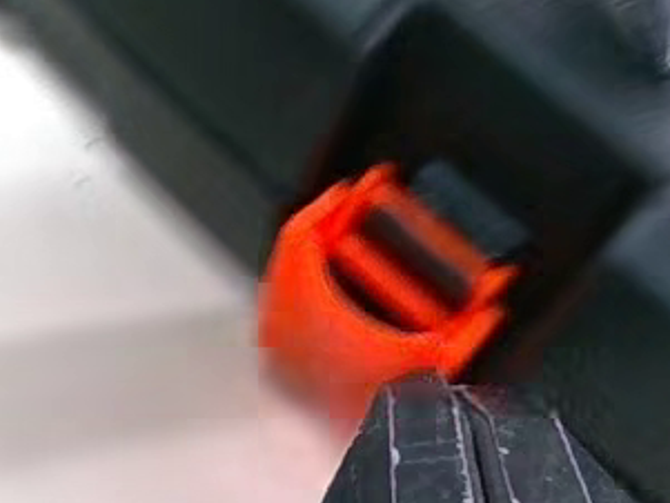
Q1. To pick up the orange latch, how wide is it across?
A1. About 3.1 cm

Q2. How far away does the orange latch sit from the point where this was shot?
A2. About 12.3 cm

